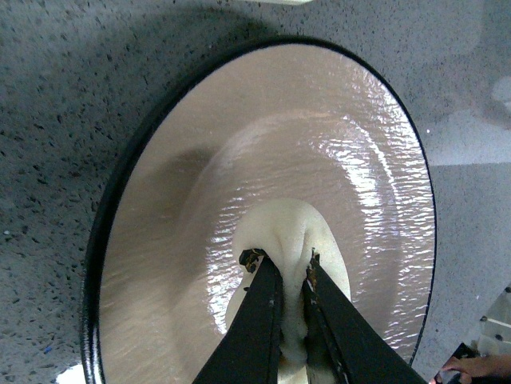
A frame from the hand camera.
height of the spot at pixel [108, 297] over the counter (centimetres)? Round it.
4

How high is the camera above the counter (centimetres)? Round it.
14

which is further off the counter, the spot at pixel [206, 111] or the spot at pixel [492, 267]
spot at pixel [206, 111]

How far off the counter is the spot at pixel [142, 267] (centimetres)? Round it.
3

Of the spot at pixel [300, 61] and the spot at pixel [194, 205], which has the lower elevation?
spot at pixel [194, 205]

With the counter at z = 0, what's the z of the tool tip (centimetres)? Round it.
7

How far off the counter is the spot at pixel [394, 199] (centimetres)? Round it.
3

